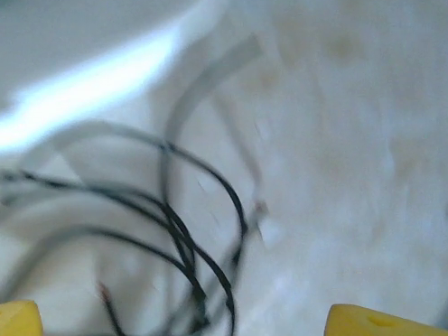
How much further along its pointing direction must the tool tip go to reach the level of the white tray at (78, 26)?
5.2 in

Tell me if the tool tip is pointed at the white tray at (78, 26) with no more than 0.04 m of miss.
nope

